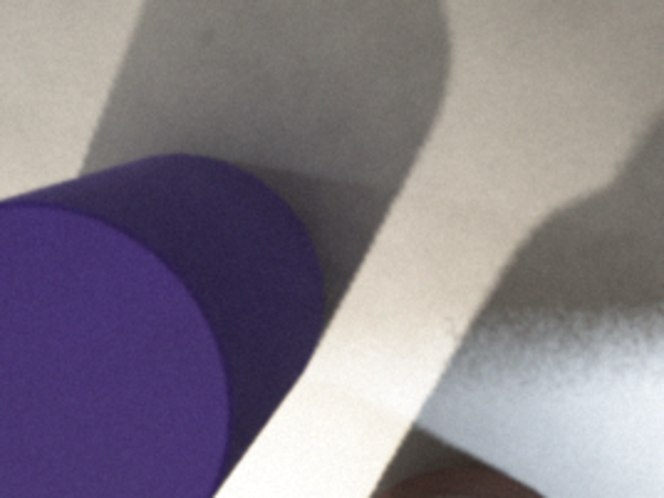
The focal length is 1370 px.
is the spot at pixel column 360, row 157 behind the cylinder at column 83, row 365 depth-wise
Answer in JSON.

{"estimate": true}

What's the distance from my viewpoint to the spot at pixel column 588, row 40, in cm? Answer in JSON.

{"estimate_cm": 21}

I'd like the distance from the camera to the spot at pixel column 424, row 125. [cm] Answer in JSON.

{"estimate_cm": 22}

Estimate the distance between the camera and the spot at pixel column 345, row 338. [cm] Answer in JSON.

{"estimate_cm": 22}

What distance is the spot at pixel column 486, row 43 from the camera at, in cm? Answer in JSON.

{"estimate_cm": 21}

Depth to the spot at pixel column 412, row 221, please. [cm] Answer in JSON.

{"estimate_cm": 22}

